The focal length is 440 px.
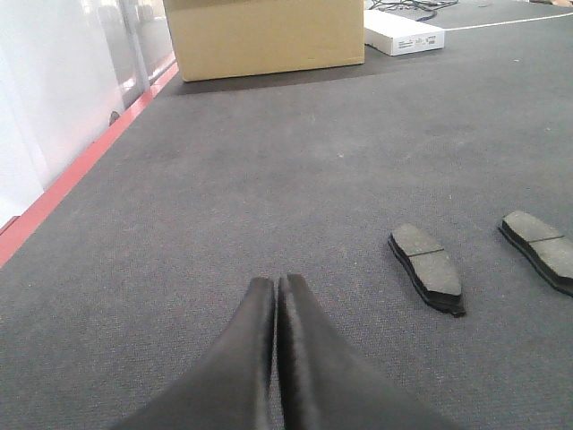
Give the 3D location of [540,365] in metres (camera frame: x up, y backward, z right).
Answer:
(-0.108, -0.281, 0.168)

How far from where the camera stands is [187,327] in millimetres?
346

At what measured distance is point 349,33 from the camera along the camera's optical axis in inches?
40.70

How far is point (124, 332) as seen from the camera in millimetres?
350

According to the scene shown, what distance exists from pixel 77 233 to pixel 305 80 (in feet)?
2.142

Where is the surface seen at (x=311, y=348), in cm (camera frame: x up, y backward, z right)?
(-2.8, -8.2, 0.7)

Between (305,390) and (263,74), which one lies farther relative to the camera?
(263,74)

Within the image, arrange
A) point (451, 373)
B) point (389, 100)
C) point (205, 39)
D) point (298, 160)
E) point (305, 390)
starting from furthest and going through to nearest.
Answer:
1. point (205, 39)
2. point (389, 100)
3. point (298, 160)
4. point (451, 373)
5. point (305, 390)

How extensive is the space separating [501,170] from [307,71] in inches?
25.90

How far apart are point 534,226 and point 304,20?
2.572 ft

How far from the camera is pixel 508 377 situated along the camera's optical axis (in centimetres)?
27.7

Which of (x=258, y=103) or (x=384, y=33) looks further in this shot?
(x=384, y=33)

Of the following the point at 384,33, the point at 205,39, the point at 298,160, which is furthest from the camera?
the point at 384,33

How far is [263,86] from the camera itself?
0.992m

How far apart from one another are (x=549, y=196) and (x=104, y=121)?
30.41 inches

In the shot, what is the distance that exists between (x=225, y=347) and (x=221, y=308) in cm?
28.7

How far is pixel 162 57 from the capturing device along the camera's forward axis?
1.336 metres

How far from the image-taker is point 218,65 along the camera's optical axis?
3.550 ft

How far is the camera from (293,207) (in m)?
0.491

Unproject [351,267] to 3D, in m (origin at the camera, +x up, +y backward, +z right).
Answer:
(-0.063, -0.386, 0.066)

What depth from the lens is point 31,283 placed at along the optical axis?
0.424 meters

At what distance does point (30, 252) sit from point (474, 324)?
17.06 inches

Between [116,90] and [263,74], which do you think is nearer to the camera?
[116,90]
